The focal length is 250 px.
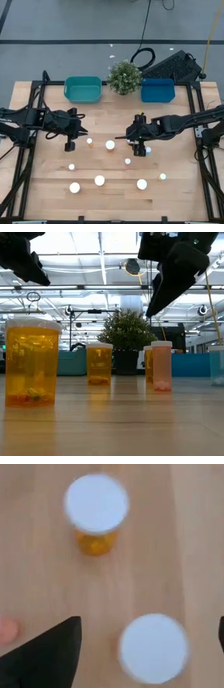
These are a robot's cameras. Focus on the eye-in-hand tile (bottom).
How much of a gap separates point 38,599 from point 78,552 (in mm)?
57

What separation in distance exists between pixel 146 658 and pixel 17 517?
176 mm

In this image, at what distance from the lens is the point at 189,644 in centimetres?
22.6

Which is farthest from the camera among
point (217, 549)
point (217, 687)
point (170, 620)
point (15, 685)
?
point (217, 549)

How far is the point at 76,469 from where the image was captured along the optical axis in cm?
25.7

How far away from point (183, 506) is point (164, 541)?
0.045m

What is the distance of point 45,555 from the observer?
0.770ft

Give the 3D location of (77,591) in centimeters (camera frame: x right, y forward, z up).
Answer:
(-3.1, 22.9, -1.4)

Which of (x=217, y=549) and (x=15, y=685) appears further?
(x=217, y=549)

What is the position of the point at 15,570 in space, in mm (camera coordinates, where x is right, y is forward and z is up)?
(-86, 229, 5)

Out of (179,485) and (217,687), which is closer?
(217,687)

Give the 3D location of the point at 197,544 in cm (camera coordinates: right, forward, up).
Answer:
(8.7, 25.0, 3.2)

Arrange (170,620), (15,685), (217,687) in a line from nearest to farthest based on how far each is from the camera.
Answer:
(15,685)
(170,620)
(217,687)

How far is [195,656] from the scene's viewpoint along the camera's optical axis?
224 millimetres

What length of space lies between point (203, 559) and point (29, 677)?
221 mm

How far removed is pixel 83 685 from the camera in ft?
0.692

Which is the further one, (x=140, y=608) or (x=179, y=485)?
(x=179, y=485)

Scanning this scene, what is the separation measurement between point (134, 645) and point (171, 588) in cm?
9.6

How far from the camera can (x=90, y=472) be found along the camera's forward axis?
258mm

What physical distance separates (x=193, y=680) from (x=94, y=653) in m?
0.093

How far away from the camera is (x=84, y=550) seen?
0.768ft

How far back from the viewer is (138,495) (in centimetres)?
25.7

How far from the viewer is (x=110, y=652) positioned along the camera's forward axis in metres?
0.219
